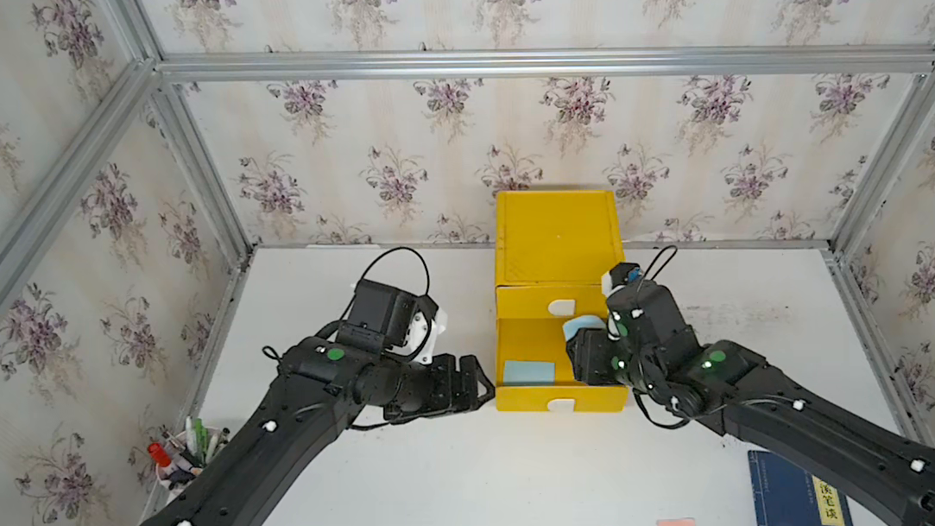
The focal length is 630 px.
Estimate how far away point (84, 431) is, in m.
0.83
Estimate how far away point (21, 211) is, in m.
0.72
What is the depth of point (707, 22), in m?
0.95
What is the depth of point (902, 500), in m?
0.46
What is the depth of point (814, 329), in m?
1.12
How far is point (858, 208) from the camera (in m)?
1.19
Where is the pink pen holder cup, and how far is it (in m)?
(175, 456), 0.834 m
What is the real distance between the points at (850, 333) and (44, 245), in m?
1.20
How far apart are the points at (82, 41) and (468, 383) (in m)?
0.69
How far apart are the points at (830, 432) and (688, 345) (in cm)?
16.7
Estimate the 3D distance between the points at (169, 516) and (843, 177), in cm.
117.5
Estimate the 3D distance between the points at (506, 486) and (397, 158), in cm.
60.1
